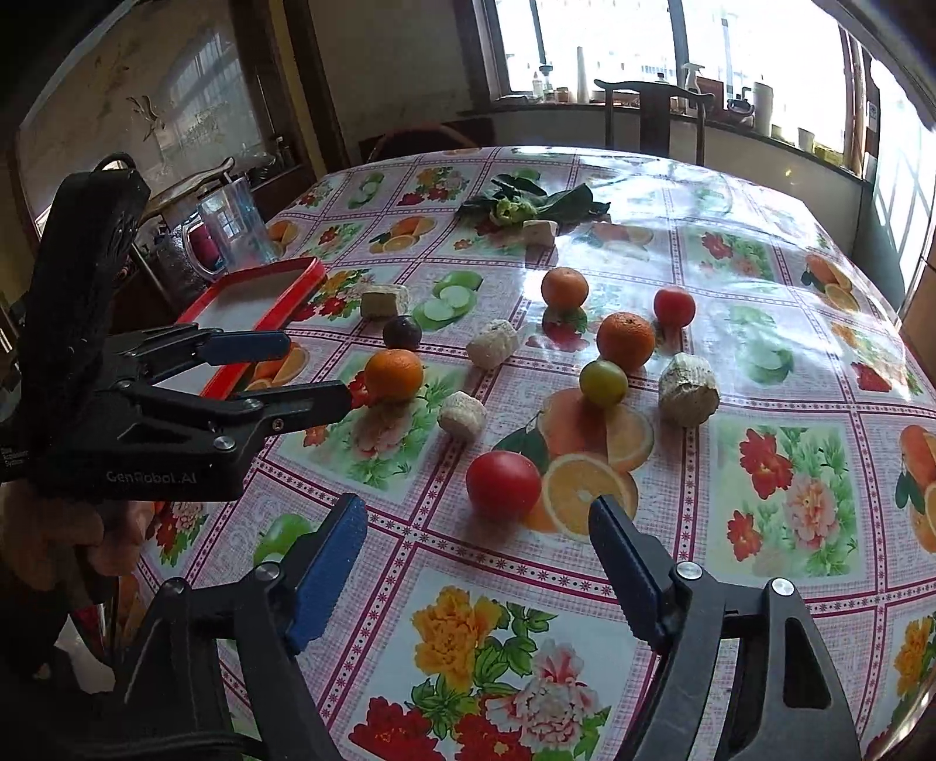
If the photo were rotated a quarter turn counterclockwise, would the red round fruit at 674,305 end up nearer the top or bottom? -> Top
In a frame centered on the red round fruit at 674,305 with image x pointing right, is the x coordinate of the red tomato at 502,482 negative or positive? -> Negative
